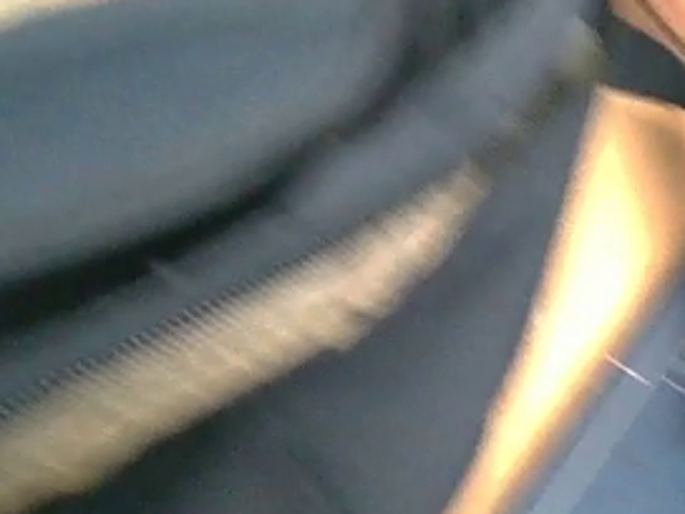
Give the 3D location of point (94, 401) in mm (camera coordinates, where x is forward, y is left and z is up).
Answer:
(167, 40, -24)

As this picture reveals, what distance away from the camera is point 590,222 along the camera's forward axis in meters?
0.256

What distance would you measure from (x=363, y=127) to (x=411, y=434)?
69 millimetres

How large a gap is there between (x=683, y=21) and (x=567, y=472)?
12.4 centimetres

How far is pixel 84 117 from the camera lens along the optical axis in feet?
0.605

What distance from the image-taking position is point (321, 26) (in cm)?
19.5

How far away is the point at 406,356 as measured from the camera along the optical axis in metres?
0.215

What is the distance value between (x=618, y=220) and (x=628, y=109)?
34 mm

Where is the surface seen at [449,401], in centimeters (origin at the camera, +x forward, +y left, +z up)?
(21.8, -2.4, -3.2)

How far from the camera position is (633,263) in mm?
253

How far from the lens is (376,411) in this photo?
0.210 m

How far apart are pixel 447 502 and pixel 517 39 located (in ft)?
0.331

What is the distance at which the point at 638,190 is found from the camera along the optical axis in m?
0.261

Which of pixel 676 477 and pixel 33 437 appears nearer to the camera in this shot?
pixel 33 437

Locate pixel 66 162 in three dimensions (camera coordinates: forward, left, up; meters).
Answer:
(0.181, 0.046, 0.016)

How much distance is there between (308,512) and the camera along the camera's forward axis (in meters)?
0.199

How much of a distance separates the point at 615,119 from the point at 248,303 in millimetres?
145

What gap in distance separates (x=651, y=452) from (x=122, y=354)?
13.4cm

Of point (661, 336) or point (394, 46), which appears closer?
point (394, 46)

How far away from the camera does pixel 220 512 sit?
19.2 cm

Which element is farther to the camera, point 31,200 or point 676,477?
point 676,477
